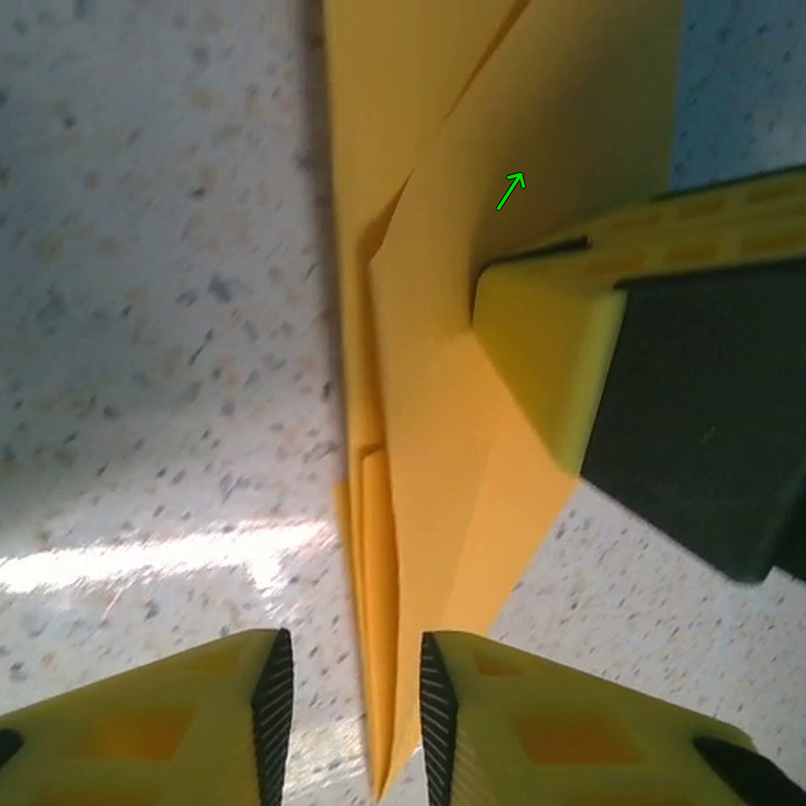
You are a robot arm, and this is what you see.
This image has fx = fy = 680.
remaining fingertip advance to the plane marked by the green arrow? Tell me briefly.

7.8 cm or so.

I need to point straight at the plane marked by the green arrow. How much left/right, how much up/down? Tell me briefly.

Approximately 3.3 cm right and 5.4 cm up.

